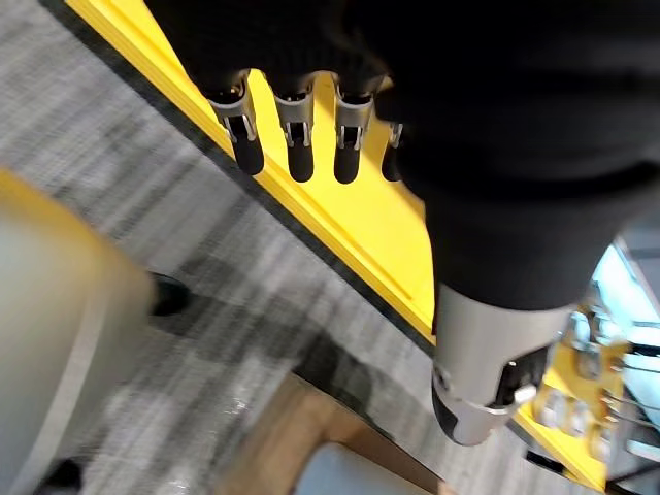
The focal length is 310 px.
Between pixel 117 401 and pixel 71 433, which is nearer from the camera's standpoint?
pixel 71 433

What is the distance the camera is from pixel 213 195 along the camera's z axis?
0.539m

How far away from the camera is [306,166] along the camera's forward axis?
0.554 ft

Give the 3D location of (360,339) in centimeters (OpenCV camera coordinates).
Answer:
(4.6, 18.1, 66.4)

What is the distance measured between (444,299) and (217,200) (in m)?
0.518

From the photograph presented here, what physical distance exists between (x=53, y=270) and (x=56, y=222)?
0.069ft

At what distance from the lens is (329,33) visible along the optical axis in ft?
0.217

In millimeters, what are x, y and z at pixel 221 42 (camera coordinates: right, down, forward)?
(-27, -50, 72)

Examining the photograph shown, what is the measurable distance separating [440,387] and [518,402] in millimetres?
28

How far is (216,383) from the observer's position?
50.4cm

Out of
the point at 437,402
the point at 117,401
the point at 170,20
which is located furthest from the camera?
the point at 117,401

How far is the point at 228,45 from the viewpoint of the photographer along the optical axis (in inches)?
2.87

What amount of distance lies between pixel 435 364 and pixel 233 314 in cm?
46.5

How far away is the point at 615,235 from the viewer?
2.58 inches

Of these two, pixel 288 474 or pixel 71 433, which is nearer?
pixel 71 433

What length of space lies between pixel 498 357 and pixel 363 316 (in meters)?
0.584

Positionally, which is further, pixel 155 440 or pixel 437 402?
pixel 155 440

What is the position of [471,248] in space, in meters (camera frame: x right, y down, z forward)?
(0.032, -0.002, 0.075)

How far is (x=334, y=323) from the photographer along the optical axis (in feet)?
2.079

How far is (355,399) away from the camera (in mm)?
638

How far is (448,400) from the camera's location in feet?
0.430

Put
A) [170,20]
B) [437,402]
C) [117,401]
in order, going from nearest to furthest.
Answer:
[170,20]
[437,402]
[117,401]

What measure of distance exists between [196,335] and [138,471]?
202mm
